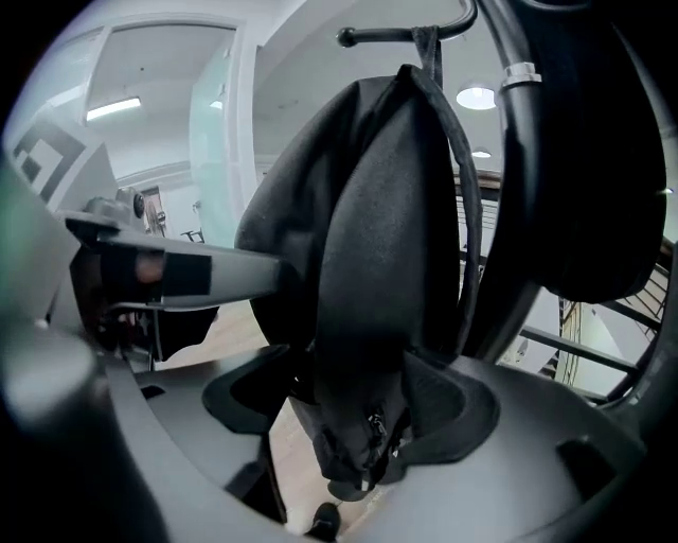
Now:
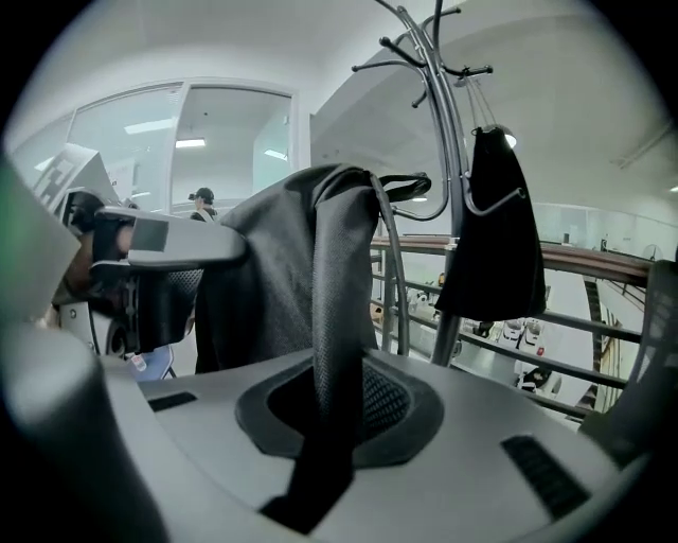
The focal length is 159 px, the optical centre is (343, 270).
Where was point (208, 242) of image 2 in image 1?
moved
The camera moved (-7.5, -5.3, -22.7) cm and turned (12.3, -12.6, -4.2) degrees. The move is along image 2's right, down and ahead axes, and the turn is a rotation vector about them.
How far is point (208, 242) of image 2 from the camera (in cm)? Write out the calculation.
Match in image 1: it moved, so can't triangulate
Depth by eye: about 8.1 cm
